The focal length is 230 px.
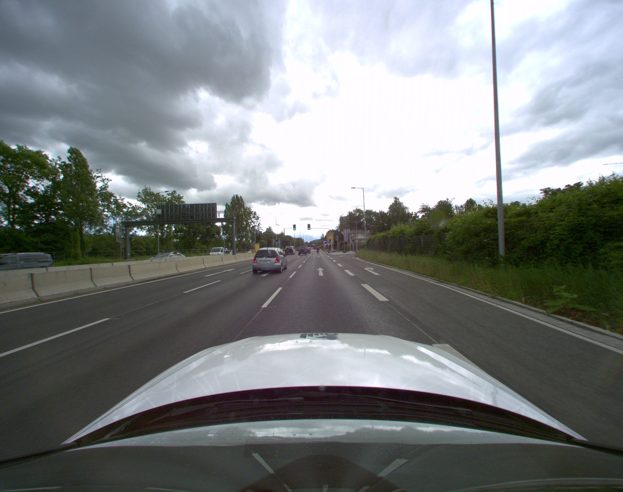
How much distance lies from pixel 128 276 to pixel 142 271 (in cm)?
94

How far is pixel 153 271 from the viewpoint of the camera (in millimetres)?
12360

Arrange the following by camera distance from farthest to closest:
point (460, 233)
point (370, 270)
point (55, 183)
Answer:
point (55, 183)
point (370, 270)
point (460, 233)

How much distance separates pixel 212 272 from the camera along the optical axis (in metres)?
15.2

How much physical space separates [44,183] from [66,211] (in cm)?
1050

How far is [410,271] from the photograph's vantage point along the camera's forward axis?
14.3 m

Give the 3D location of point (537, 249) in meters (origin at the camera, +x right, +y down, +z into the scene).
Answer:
(7.67, 0.17, 8.07)

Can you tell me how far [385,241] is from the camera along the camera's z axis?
27433 millimetres

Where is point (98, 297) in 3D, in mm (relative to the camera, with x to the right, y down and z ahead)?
(-7089, 1694, 7599)

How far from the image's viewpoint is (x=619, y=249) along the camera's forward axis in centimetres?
679

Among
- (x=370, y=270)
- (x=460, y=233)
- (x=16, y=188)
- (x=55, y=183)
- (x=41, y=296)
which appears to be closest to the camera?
(x=41, y=296)

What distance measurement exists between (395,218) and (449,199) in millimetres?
17130

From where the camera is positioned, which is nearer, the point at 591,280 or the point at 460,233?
the point at 591,280

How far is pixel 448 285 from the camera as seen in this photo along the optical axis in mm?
8856

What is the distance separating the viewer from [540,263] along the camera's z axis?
7.64 meters

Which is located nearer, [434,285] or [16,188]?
[434,285]

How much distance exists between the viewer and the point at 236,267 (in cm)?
1966

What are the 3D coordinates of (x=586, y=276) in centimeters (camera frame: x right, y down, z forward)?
(654, 76, 563)

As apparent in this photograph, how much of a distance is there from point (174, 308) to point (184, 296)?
4.97 feet

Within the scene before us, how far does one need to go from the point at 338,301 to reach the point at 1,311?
28.0 feet

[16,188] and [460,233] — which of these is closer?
[460,233]

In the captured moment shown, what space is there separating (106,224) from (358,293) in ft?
165

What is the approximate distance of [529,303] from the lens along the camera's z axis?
6.08 m
